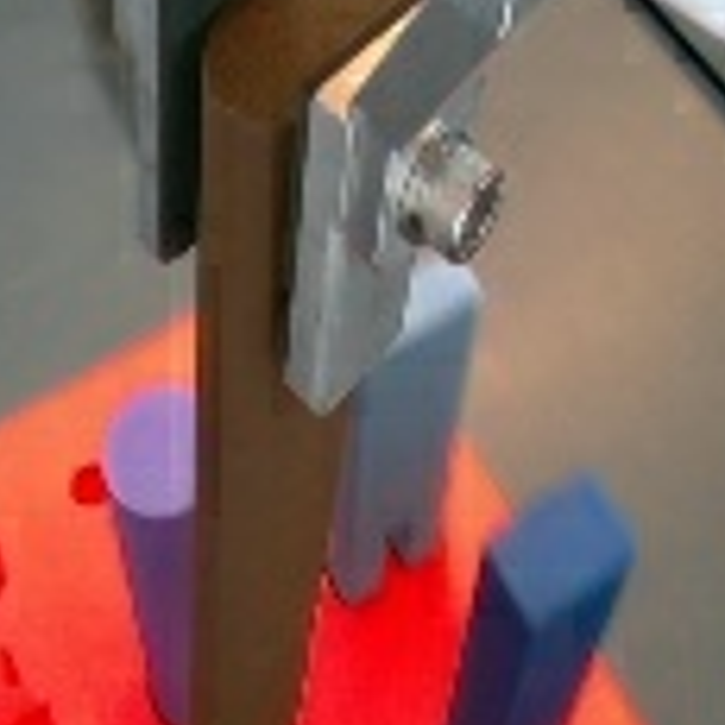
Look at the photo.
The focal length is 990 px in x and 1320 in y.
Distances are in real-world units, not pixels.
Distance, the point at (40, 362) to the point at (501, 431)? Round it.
approximately 21 cm
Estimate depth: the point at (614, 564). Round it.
approximately 25 cm
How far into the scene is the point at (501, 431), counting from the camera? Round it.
approximately 45 cm
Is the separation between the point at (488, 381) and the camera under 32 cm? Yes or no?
no
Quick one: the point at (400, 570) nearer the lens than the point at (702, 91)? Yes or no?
yes
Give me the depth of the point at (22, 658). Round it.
approximately 33 cm
